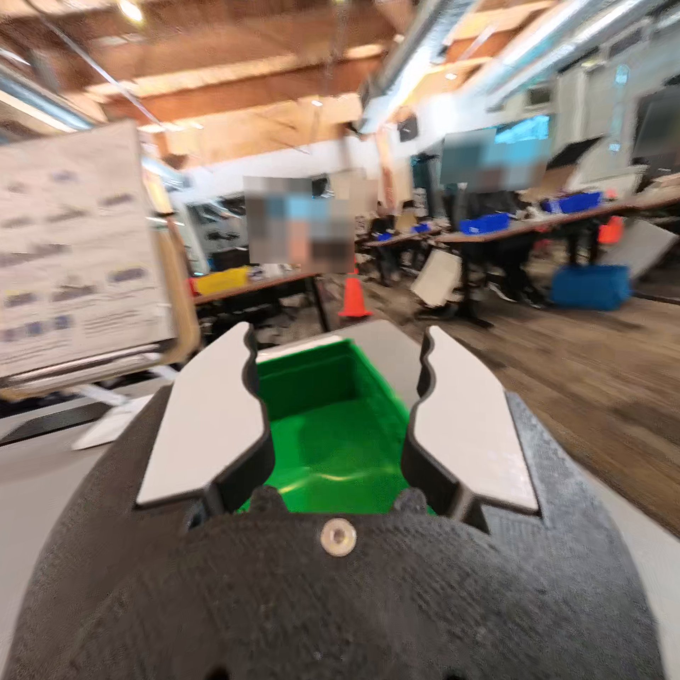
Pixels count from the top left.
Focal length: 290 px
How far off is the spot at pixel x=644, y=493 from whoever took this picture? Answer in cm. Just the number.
90.6
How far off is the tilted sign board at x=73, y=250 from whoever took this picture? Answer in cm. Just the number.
48.5
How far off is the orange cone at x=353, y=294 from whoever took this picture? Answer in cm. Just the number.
322.7
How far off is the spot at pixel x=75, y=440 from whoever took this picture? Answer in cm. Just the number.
55.3
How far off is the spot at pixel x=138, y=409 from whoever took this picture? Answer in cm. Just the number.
60.0
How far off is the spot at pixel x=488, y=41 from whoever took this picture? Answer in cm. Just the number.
461.9
